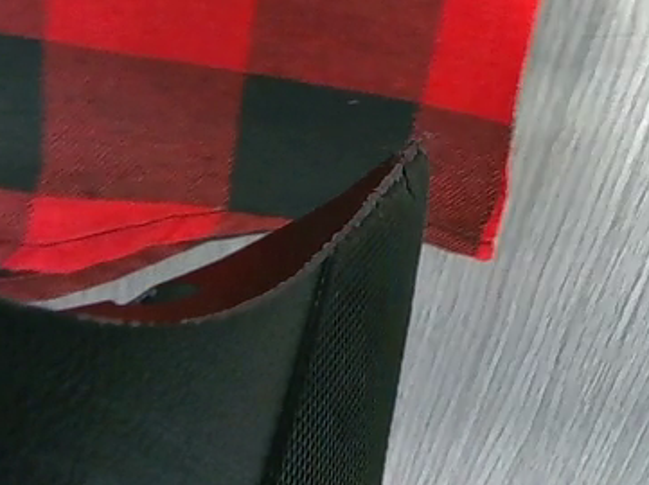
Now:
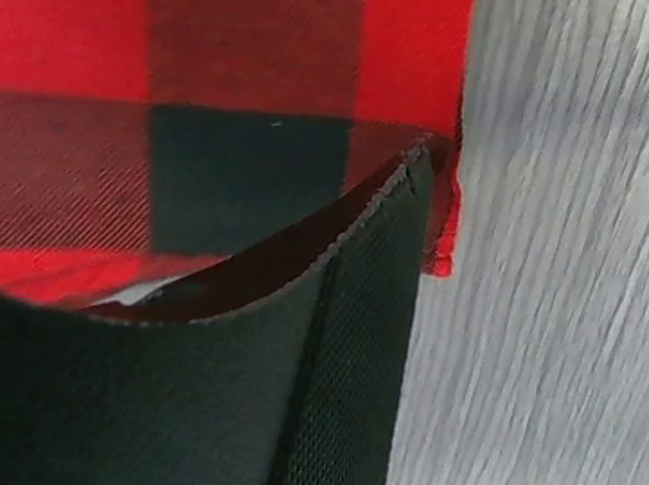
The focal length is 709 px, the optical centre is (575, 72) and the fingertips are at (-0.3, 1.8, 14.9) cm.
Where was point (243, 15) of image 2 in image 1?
out of view
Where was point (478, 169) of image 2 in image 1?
[525, 148]
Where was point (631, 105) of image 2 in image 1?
out of view
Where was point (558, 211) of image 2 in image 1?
[590, 191]
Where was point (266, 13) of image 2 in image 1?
out of view
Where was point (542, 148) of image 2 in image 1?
[582, 132]
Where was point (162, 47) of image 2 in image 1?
[265, 23]
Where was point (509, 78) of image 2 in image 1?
[560, 68]
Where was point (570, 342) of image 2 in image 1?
[590, 315]
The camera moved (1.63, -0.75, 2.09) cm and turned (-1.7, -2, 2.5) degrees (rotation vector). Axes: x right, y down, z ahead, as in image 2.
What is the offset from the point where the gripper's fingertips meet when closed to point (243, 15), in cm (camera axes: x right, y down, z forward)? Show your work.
Match in image 1: out of view, so can't triangulate
Depth ~ 13.3 cm
Right of the camera = (x - centre x) * depth / focal length = (243 - 575) * 13.3 / 709 = -6.2 cm
Down from the camera = (y - centre y) * depth / focal length = (15 - 72) * 13.3 / 709 = -1.1 cm
From the fingertips = (right, down, depth) - fingertips = (-6.2, -1.1, 13.3) - (-0.3, 1.8, 14.9) = (-5.9, -2.9, -1.6) cm
Is that point where the fingertips would close? no
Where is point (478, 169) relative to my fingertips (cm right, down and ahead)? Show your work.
Match in image 1: (525, 148)
Lens distortion: small
Without the rotation = (525, 148) rotated by (1.7, 2, -2.5) degrees = (553, 128)
Disparity in x = 553 - 478 = 75 px
Pixels from centre = 553 - 575 = -22 px
Depth = (focal length * move right - pixels from centre * move ahead) / disparity = (709 * 1.63 - (-22) * 2.09) / 75 = (1155.67 - (-45.98)) / 75 = 1201.65 / 75 = 16.0 cm
Right of the camera = (x - centre x) * depth / focal length = (478 - 575) * 16.0 / 709 = -2.2 cm
Down from the camera = (y - centre y) * depth / focal length = (169 - 72) * 16.0 / 709 = 2.2 cm
From the fingertips = (right, down, depth) - fingertips = (-2.2, 2.2, 16.0) - (-0.3, 1.8, 14.9) = (-1.9, 0.4, 1.1) cm
Is that point where the fingertips would close? maybe
